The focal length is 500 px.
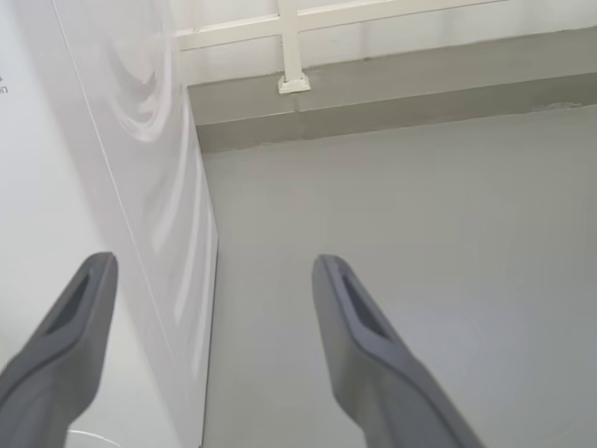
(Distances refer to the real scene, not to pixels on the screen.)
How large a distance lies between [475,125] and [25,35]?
1.014 m

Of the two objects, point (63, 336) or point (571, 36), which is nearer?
point (63, 336)

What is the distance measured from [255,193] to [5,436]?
3.041 feet

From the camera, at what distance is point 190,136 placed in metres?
0.665

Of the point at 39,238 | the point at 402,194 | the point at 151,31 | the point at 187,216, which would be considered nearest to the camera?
the point at 39,238

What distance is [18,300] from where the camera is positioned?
332 millimetres

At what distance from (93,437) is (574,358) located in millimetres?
539

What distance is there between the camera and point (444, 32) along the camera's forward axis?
1.302 meters

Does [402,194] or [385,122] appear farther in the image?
[385,122]

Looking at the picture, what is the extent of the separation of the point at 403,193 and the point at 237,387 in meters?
0.488

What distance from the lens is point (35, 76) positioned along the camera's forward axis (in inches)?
9.63

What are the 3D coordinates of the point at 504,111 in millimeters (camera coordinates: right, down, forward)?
(416, -232, 1125)

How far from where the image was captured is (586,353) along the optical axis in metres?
0.634

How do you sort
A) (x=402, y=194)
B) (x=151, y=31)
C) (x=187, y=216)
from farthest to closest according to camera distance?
(x=402, y=194) > (x=187, y=216) > (x=151, y=31)

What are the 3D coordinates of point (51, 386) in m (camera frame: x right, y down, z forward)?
(-0.037, 0.025, 0.070)

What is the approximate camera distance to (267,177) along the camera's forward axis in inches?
40.52

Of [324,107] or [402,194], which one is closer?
[402,194]

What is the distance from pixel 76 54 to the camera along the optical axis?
29.3cm

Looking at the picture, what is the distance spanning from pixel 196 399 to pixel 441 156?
69.9cm

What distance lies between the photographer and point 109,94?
13.69 inches

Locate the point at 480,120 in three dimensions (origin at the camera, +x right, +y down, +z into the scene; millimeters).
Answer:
(369, -215, 1126)

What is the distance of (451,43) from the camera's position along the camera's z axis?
1317mm

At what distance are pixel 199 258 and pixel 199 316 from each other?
0.082 metres
